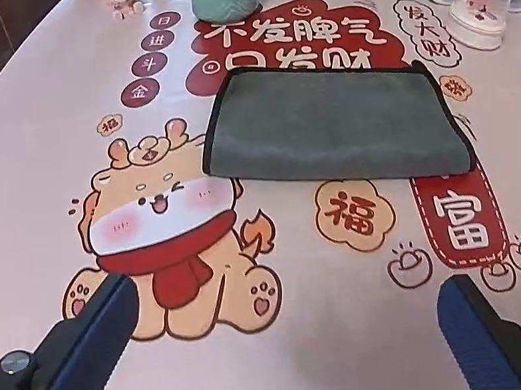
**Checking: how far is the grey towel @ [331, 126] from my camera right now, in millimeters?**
468mm.

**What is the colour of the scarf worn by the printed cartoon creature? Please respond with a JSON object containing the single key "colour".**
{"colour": "red"}

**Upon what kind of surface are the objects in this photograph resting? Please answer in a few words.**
A pale tablecloth with cartoon prints

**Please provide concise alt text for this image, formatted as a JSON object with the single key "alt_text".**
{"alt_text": "A folded grey cloth with dark edging lies on a pale tablecloth printed with a winking cartoon creature and Chinese characters, with two gripper fingers at the lower edges."}

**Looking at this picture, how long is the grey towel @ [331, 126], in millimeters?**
298mm.

